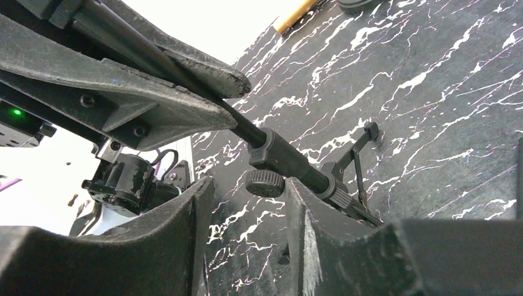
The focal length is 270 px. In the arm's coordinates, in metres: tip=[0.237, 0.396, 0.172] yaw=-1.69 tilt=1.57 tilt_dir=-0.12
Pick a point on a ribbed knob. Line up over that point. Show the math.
Ribbed knob: pixel (265, 182)
Spot straight below the gripper: (248, 182)
Gap right in the image: about 0.011 m
Gap up in the image: about -0.004 m
Image right, in the arm's axes = (cos(yaw), sin(yaw)) = (cos(-1.69), sin(-1.69)) = (-0.119, -0.993)
Image up, in the arm's axes = (-sin(yaw), cos(yaw)) = (0.993, -0.119)
Move = gap right * image right + gap up * image up = 0.011 * (-0.119, -0.993) + (-0.004) * (0.993, -0.119) = (-0.005, -0.010) m
Target = tip + move = (0.237, 0.396) + (-0.005, -0.010) = (0.232, 0.386) m
Length of the move = sqrt((-0.005)^2 + (-0.010)^2) = 0.011 m
Lined up before the move (within 0.02 m)? 0.011 < 0.02, so yes
